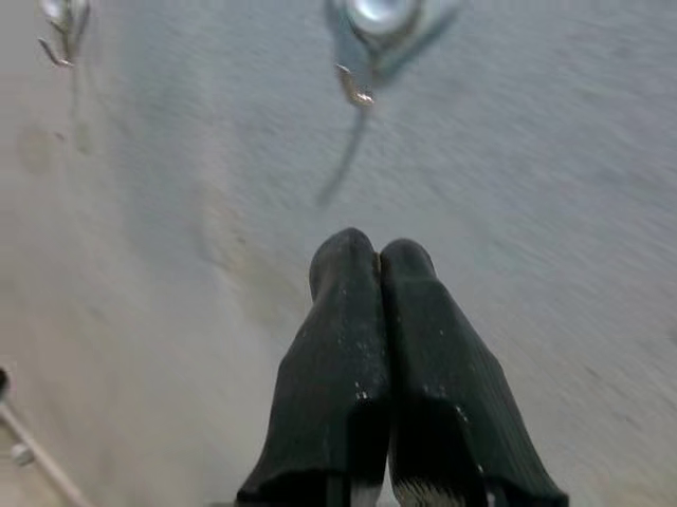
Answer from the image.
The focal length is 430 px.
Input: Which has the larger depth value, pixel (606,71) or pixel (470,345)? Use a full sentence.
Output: Of the two, pixel (606,71) and pixel (470,345), the farther is pixel (606,71).
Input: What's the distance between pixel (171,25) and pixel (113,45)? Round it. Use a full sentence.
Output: Pixel (113,45) lies at a distance from pixel (171,25) of about 7 cm.
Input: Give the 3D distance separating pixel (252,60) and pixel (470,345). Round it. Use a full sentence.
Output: The vector from pixel (252,60) to pixel (470,345) has a length of 19 cm.
